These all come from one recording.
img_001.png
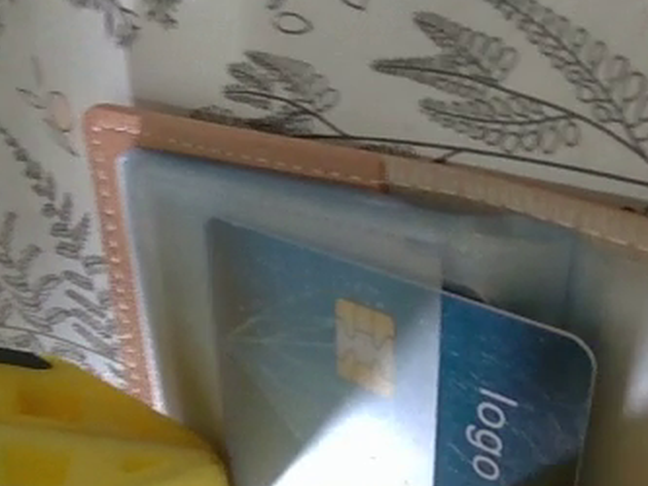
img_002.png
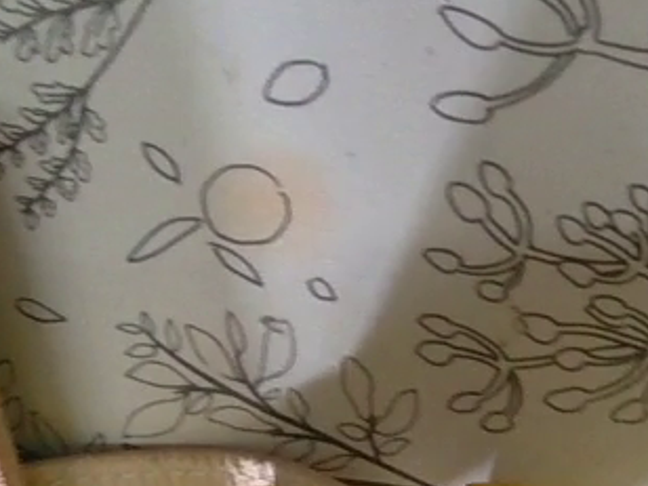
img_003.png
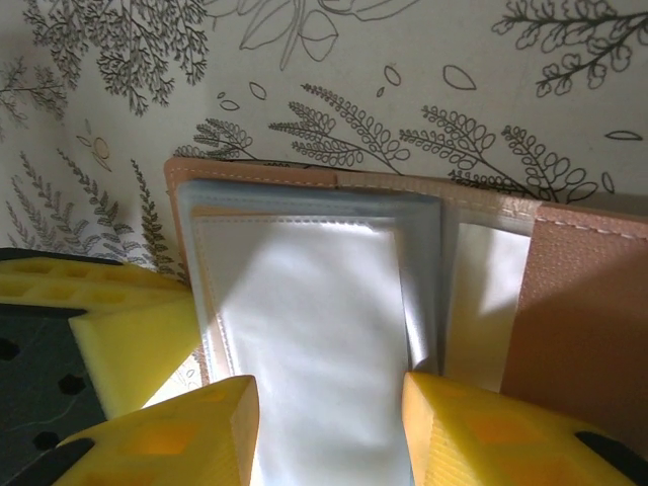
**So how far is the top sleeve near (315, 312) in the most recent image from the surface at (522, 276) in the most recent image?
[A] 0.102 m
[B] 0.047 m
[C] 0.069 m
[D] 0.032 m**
[B]

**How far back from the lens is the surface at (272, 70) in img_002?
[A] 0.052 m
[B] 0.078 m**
[B]

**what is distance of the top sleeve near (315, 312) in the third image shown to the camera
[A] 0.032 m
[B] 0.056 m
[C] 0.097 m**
[C]

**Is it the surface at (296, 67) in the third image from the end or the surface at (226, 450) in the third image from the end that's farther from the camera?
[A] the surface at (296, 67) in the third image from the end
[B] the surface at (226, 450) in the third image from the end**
[B]

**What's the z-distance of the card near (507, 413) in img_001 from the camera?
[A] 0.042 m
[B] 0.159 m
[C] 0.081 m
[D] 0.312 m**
[C]

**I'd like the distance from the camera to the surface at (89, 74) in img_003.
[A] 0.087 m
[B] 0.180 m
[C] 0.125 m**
[C]

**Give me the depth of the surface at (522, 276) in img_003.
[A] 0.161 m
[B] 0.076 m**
[B]

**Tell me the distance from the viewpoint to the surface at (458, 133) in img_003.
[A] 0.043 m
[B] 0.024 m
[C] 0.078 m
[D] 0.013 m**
[C]

